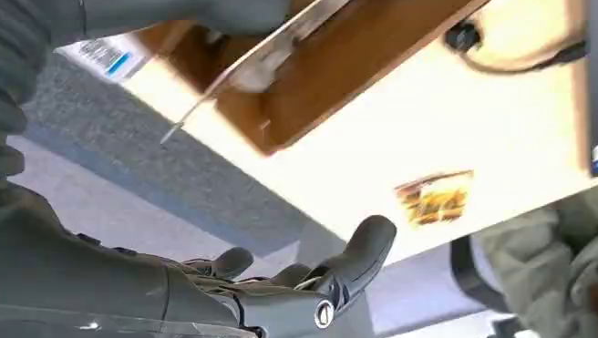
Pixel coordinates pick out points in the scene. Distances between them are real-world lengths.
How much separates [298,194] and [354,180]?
59 millimetres

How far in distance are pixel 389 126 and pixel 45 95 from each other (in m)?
1.253

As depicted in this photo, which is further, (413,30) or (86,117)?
(86,117)

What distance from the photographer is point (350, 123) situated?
1.116ft

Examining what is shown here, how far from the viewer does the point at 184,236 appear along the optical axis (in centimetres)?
191.7

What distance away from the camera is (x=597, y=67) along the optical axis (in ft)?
0.984

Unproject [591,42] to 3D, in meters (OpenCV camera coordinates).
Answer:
(0.205, -0.089, 0.281)

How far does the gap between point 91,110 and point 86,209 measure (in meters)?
0.576

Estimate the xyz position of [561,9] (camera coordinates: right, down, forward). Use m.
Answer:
(0.178, -0.109, 0.273)

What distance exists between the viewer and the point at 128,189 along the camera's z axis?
1604mm

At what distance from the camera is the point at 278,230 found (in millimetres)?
1962

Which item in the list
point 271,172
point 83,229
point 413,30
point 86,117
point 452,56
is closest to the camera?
point 413,30

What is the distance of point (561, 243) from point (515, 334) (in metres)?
3.133

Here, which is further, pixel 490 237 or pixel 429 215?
pixel 490 237

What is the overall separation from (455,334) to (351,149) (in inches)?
134.67

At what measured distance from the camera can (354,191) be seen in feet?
1.379

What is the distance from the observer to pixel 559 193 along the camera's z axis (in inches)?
18.09

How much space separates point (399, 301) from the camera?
2.787 meters

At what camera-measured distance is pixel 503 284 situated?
2.429 feet

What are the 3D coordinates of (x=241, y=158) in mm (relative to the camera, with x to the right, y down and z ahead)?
(-53, -10, 363)

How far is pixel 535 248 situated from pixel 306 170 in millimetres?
538

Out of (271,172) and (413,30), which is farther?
(271,172)

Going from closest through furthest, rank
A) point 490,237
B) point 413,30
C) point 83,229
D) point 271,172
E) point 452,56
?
1. point 413,30
2. point 452,56
3. point 271,172
4. point 490,237
5. point 83,229
